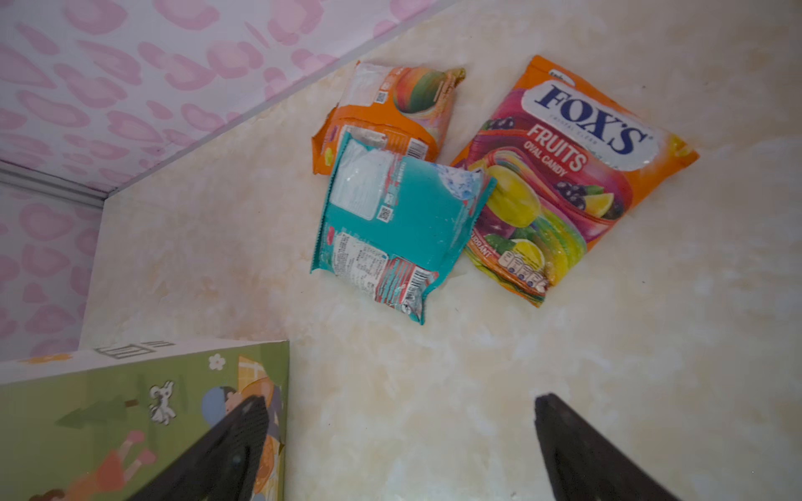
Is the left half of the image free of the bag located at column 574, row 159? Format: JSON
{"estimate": "yes"}
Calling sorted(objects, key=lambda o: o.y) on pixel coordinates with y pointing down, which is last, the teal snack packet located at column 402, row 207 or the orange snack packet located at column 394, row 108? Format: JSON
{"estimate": "the teal snack packet"}
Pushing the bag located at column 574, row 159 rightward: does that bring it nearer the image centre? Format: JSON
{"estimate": "no"}
